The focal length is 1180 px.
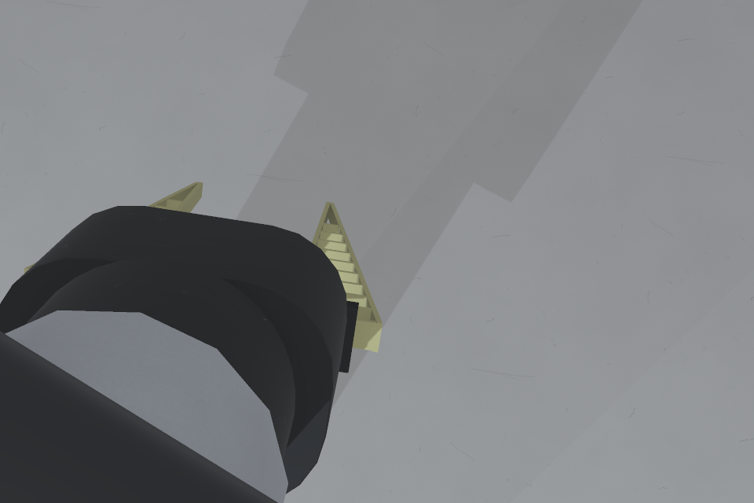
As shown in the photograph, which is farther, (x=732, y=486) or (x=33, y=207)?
(x=33, y=207)

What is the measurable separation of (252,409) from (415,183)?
0.433m

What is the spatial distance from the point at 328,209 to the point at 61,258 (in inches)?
7.08

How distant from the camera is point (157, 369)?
0.669ft

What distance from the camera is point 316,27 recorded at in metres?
0.680

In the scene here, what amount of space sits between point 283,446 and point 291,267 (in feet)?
0.171

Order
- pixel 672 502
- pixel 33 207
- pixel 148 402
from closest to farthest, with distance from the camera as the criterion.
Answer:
pixel 148 402
pixel 672 502
pixel 33 207

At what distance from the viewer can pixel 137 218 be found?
11.76 inches

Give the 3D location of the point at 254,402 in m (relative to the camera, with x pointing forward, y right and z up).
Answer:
(0.222, -0.023, -0.028)

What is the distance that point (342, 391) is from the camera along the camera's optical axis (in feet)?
1.979

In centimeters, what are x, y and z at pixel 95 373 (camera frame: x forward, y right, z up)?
(19.3, -4.6, -2.0)

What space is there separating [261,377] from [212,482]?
0.081m

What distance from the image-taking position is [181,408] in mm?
196

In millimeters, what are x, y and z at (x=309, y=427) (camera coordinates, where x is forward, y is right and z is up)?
(276, -16, -41)

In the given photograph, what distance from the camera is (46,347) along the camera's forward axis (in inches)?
8.01

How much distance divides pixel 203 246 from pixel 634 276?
1.259 feet

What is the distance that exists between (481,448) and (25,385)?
17.82 inches

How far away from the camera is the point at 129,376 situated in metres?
0.197

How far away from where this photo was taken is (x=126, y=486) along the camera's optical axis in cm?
14.8

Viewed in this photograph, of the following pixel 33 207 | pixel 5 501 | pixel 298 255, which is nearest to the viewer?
pixel 5 501

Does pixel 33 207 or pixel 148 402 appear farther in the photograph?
pixel 33 207

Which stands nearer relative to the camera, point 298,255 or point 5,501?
point 5,501

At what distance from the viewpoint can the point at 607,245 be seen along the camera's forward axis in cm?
63.1
